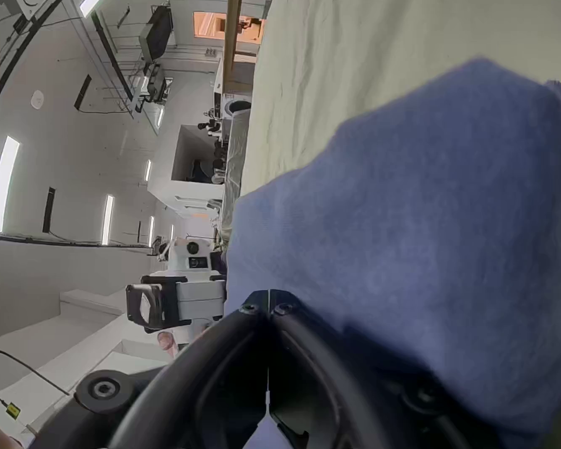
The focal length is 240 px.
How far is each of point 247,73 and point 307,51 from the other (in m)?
2.83

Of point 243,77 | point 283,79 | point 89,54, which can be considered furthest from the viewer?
point 89,54

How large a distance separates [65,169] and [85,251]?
2.35 meters

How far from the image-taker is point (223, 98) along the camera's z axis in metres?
2.51

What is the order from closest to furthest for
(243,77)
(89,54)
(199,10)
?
(243,77) < (89,54) < (199,10)

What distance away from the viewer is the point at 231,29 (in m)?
1.51

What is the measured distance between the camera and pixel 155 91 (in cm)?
613.5

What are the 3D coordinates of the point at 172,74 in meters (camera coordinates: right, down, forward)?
(-3.737, -5.071, 6.485)

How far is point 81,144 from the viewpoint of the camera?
4.72 meters

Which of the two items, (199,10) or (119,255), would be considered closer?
(199,10)

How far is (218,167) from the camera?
22.086ft

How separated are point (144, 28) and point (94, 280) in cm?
743.6

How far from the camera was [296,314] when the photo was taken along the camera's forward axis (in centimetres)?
9.3

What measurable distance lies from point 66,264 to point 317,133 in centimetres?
714.9

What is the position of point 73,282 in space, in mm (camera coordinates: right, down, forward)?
(-5501, 1805, 4727)

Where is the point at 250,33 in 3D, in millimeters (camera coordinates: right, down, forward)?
(-935, -6110, 5956)

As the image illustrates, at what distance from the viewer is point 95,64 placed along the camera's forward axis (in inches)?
134.49

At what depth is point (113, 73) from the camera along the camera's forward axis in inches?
162.69

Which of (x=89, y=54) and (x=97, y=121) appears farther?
(x=97, y=121)

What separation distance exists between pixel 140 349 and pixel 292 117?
5255mm

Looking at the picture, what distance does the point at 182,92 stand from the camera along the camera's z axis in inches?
258.33

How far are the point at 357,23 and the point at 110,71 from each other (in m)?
6.71

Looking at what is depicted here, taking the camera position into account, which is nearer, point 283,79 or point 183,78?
point 283,79
